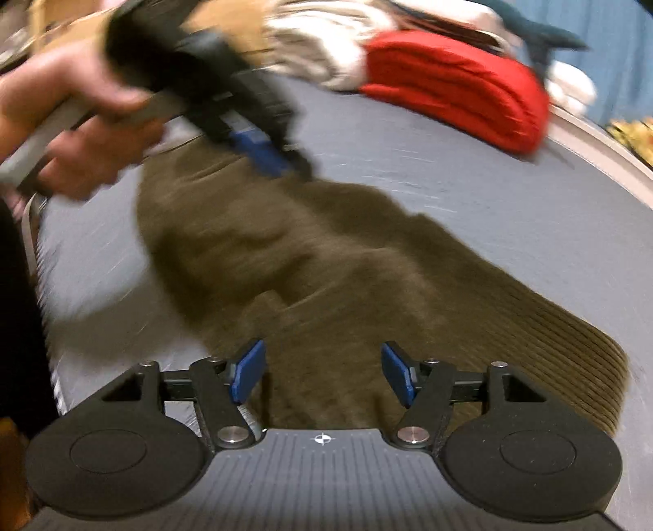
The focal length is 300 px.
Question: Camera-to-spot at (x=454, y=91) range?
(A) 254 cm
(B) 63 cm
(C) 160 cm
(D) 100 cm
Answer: B

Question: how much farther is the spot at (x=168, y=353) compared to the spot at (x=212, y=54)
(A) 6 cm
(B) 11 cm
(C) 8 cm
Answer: B

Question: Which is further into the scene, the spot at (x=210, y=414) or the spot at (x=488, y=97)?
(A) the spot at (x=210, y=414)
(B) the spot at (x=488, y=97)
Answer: B

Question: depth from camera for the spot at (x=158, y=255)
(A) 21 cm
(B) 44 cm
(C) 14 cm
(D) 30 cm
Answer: D

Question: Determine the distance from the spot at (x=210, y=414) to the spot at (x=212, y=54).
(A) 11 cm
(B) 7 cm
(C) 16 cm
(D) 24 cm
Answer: C

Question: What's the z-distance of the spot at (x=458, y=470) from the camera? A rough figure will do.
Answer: 4 cm

